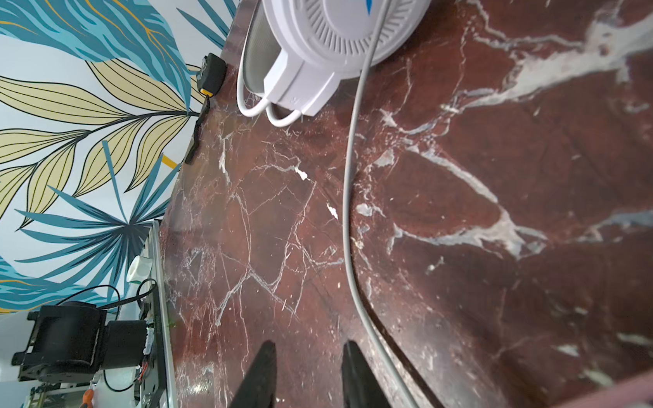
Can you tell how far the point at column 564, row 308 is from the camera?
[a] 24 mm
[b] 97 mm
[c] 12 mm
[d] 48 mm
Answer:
b
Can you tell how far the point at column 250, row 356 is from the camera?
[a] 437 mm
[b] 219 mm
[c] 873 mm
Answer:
b
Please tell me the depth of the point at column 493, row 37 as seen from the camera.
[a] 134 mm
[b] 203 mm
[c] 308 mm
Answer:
a
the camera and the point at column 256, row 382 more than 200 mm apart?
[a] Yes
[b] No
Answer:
b
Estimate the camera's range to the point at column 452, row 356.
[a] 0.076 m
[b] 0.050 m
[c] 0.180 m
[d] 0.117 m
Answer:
d
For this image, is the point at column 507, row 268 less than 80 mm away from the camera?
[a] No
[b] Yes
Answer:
a
